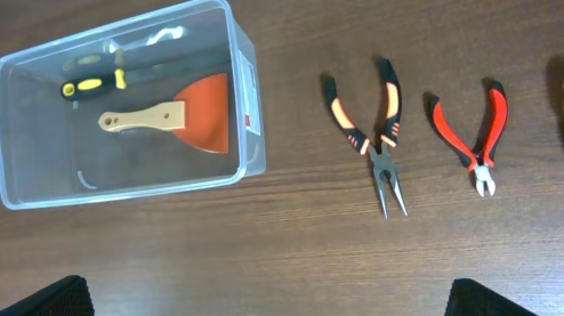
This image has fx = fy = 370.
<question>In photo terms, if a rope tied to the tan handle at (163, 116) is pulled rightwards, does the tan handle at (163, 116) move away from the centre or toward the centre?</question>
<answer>toward the centre</answer>
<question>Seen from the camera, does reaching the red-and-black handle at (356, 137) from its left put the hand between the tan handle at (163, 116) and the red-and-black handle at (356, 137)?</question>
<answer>yes</answer>
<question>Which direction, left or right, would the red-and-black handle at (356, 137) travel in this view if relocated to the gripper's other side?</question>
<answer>left</answer>
